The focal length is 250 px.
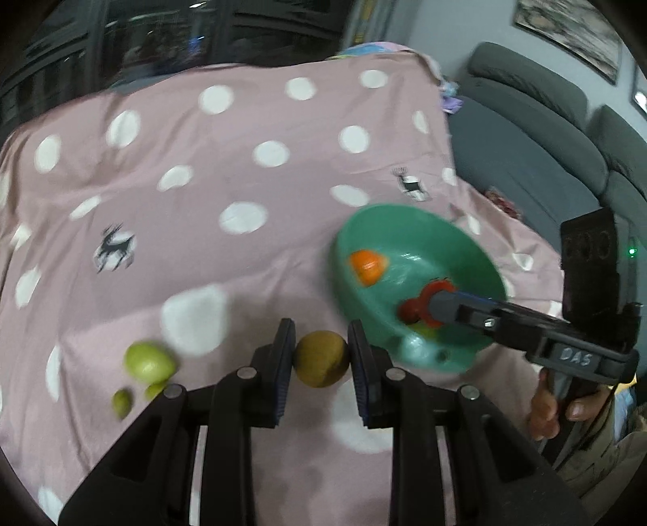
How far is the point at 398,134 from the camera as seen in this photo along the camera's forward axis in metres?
0.530

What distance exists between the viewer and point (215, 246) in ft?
0.975

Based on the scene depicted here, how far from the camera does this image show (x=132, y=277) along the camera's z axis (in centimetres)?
22.9

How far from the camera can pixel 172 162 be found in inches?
15.25

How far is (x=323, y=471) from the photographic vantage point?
0.149 m

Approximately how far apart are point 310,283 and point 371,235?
0.109 meters

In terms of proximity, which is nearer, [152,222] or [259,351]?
[259,351]

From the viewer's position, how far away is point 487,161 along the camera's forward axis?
1.915 ft

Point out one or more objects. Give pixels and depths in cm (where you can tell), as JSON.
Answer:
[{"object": "green bowl", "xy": [364, 227], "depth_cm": 29.1}, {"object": "large green fruit", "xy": [149, 361], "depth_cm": 15.7}, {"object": "grey sofa", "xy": [546, 134]}, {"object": "brownish-green round fruit", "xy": [322, 360], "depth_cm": 10.1}]

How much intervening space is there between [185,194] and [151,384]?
1.010 ft

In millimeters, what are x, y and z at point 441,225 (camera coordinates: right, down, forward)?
(161, -54, 311)

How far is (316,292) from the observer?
0.243 metres

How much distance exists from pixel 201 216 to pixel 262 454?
0.314m

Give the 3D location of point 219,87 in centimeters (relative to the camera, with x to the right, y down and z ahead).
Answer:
(-22.2, -37.4, 39.0)

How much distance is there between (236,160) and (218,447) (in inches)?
18.98

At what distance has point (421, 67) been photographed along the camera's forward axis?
491 mm

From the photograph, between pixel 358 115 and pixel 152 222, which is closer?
pixel 152 222

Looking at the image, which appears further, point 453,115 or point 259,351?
point 453,115
